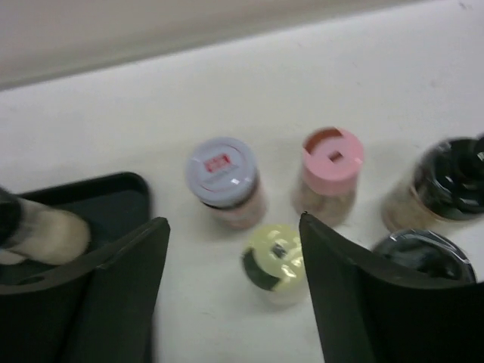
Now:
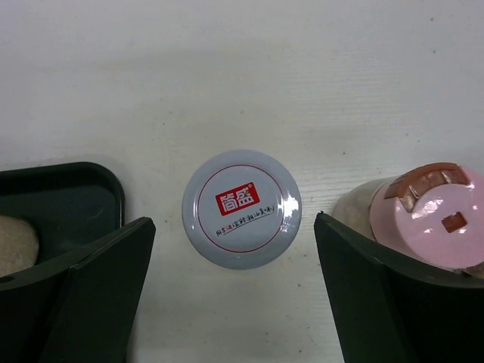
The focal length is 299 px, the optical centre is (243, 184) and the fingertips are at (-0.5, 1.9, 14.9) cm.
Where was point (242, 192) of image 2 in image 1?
[219, 158]
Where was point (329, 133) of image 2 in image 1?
[290, 140]
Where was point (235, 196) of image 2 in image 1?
[215, 161]
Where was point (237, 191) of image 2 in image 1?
[216, 158]
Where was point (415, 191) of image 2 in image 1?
[313, 143]
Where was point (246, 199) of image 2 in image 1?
[222, 162]
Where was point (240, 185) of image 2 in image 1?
[218, 155]
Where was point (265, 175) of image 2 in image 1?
[233, 148]
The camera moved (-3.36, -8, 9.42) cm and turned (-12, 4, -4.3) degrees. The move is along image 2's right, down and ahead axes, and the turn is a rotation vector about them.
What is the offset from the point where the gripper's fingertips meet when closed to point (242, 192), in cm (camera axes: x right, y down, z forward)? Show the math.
Same point in image 1: (219, 158)
Lens distortion: small
Without the rotation = (219, 158) rotated by (12, -4, 4.3) degrees = (201, 90)
Disparity in y = 90 − 192 = -102 px
Pixels from centre = 90 − 184 = -94 px
Depth = (focal length × move down − pixels from centre × move ahead) / disparity = (299 × (-8) − (-94) × 9.42) / (-102) = (-2392 − (-885.48)) / (-102) = -1506.52 / (-102) = 14.8 cm
Right of the camera = (x − centre x) × depth / focal length = (242 − 243) × 14.8 / 299 = 0.0 cm
Down from the camera = (y − centre y) × depth / focal length = (192 − 184) × 14.8 / 299 = 0.4 cm
From the fingertips = (right, down, depth) − fingertips = (0.0, 0.4, 14.8) − (-0.5, 1.9, 14.9) = (0.5, -1.5, -0.1) cm
Between the fingers? maybe
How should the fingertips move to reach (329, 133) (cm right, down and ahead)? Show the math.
Same point in image 1: (290, 140)
Lens distortion: small
Without the rotation = (290, 140) rotated by (12, -4, 4.3) degrees = (276, 77)
Disparity in y = 77 − 133 = -56 px
Pixels from centre = 77 − 184 = -107 px
Depth = (focal length × move down − pixels from centre × move ahead) / disparity = (299 × (-8) − (-107) × 9.42) / (-56) = (-2392 − (-1007.94)) / (-56) = -1384.06 / (-56) = 24.7 cm
Right of the camera = (x − centre x) × depth / focal length = (329 − 243) × 24.7 / 299 = 7.1 cm
Down from the camera = (y − centre y) × depth / focal length = (133 − 184) × 24.7 / 299 = -4.2 cm
From the fingertips = (right, down, depth) − fingertips = (7.1, -4.2, 24.7) − (-0.5, 1.9, 14.9) = (7.6, -6.1, 9.8) cm
Between the fingers? no
